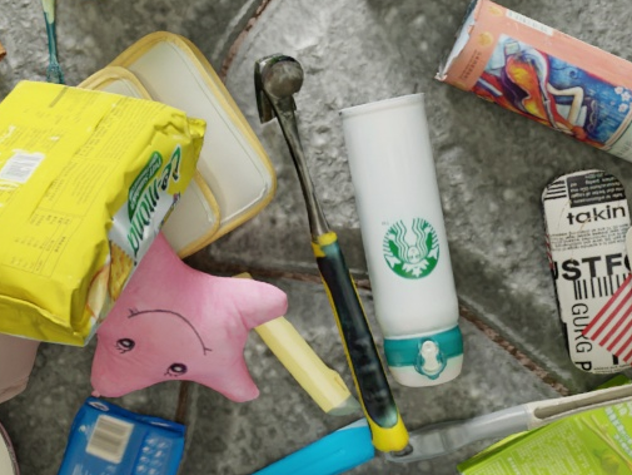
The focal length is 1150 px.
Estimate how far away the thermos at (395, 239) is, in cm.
90.2
